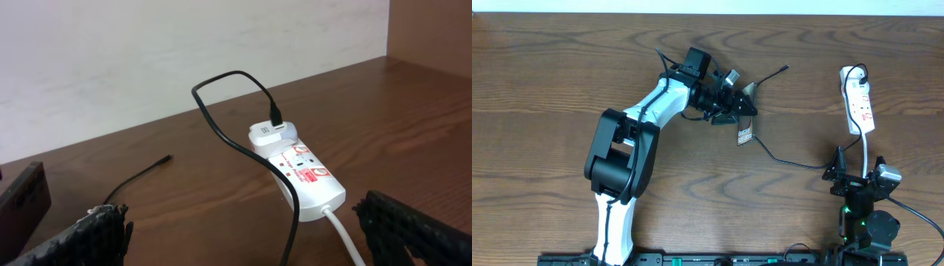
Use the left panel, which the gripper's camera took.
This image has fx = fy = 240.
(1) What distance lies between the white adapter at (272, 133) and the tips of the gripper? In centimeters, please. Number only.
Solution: 25.7
